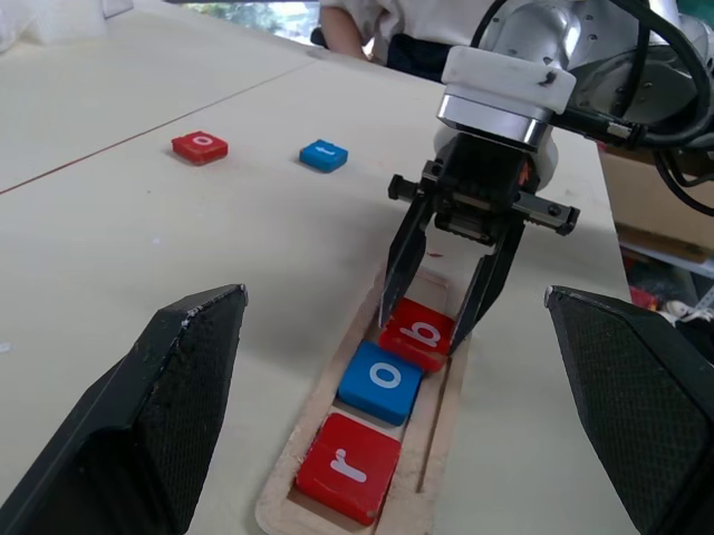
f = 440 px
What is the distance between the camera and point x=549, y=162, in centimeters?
20.8 cm

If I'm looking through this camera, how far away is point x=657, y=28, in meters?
0.181 m

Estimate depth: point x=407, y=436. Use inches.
7.4 in

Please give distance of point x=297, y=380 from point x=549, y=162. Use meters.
0.157 m

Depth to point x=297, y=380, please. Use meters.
0.200 m

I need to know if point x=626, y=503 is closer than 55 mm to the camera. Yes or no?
No

